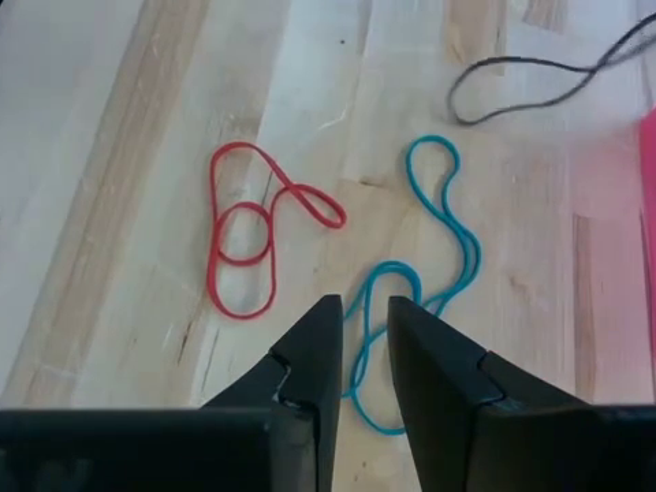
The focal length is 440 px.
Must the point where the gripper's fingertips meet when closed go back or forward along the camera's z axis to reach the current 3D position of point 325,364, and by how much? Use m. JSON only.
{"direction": "back", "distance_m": 0.039}

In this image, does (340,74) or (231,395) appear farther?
(340,74)

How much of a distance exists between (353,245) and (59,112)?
154 mm

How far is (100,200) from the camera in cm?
20.2

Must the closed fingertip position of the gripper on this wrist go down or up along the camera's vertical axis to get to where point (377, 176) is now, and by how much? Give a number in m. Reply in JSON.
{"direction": "up", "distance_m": 0.053}

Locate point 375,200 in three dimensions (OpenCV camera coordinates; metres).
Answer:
(0.024, -0.023, 0.226)

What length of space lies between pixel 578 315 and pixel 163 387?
0.20 meters

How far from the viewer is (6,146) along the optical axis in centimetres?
20.2

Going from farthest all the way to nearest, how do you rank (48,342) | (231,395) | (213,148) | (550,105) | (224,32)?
(550,105) > (224,32) > (213,148) > (48,342) > (231,395)

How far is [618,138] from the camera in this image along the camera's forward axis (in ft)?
0.88

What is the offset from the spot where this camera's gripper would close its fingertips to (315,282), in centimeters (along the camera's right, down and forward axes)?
(-1.8, -0.1, 9.9)

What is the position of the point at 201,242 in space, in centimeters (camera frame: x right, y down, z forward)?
(-5.8, -0.2, 20.4)

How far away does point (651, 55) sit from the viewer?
294 millimetres

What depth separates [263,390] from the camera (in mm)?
62

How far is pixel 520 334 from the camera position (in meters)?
0.22

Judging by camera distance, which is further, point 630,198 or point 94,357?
point 630,198

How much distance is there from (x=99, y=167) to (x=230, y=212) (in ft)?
0.21

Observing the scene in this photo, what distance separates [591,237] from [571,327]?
0.176ft

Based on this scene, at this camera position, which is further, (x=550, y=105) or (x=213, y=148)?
(x=550, y=105)

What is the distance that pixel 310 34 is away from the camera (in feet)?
0.82

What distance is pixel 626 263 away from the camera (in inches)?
9.46

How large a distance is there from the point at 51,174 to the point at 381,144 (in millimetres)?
160

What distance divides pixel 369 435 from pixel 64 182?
0.18 meters

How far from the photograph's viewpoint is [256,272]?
20.4 cm

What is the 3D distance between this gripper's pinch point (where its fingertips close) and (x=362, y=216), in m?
0.12

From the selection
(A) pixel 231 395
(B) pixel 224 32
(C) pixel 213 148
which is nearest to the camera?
(A) pixel 231 395

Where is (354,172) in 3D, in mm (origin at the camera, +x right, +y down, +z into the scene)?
(14, -38, 228)
